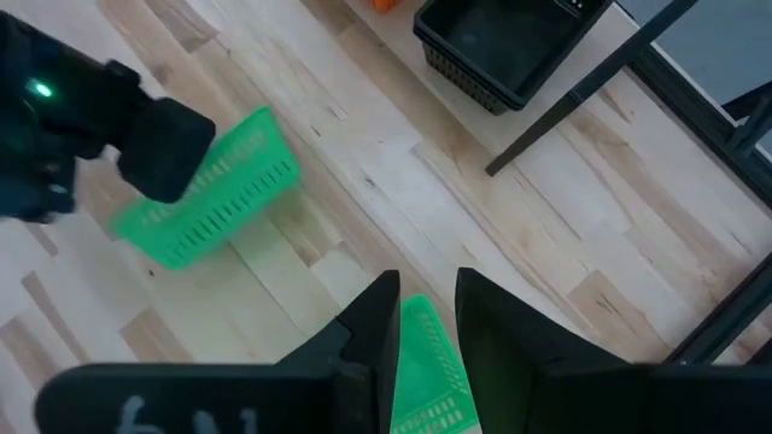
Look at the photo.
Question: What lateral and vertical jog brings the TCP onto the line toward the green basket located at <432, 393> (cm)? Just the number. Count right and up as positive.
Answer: 2.9, -23.1

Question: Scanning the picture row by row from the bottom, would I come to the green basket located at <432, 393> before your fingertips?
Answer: yes

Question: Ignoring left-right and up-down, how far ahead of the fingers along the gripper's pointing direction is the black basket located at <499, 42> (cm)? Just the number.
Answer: 31.4

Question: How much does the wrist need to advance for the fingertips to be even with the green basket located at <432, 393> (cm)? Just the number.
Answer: 19.1

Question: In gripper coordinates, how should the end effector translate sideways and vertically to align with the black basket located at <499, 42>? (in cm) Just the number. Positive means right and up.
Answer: 9.4, 8.4

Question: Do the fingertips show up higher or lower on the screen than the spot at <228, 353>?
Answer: higher

